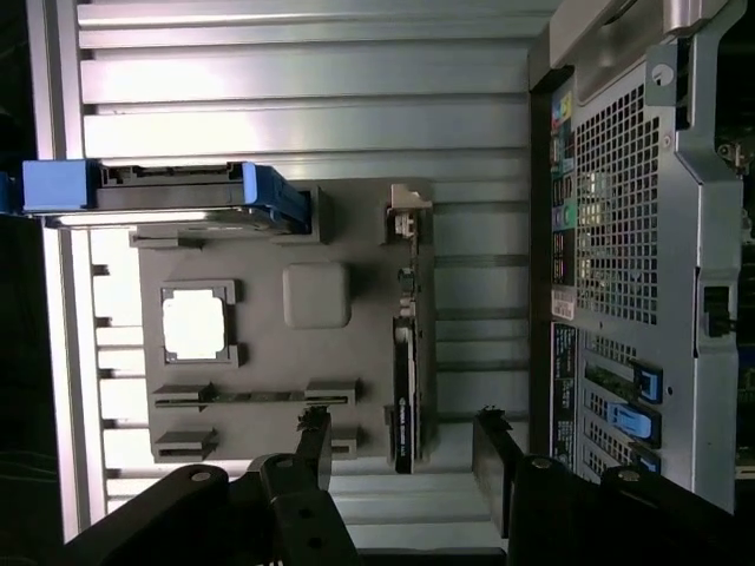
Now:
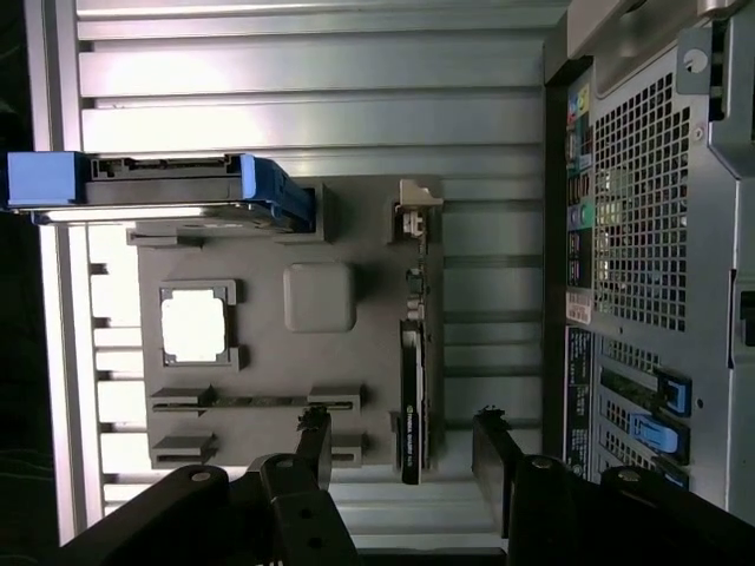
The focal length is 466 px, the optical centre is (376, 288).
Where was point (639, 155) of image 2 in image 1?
[616, 159]
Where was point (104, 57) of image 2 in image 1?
[105, 65]
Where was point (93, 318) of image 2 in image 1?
[96, 318]
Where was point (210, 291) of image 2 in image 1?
[210, 291]
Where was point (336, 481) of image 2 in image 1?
[333, 474]
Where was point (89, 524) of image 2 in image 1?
[92, 520]
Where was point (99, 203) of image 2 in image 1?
[109, 208]
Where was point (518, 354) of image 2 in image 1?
[506, 349]
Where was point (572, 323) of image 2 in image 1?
[557, 319]
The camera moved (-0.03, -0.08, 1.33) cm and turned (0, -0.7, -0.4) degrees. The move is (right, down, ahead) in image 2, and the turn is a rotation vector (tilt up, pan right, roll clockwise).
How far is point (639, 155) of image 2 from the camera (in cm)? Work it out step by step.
Match in image 1: (616, 159)
Lens distortion: small
Corrected for the turn = (616, 159) rotated by (0, 0.7, 0.4) degrees = (624, 160)
Shift in x = 624 - 639 = -15 px
Pixels from centre = 624 - 376 = 248 px
Depth = (focal length × move right - pixels from centre × move ahead) / shift = (466 × (-0.03) - 248 × 1.33) / (-15) = (-13.98 - 329.84) / (-15) = -343.82 / (-15) = 22.9 cm
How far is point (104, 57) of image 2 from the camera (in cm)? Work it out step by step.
Match in image 1: (105, 65)
Lens distortion: small
Corrected for the turn = (105, 65) rotated by (0, 0.7, 0.4) degrees = (114, 65)
Shift in x = 114 - 104 = 10 px
Pixels from centre = 114 - 376 = -262 px
Depth = (focal length × move right - pixels from centre × move ahead) / shift = (466 × (-0.03) - (-262) × 1.33) / 10 = (-13.98 - (-348.46)) / 10 = 334.48 / 10 = 33.4 cm
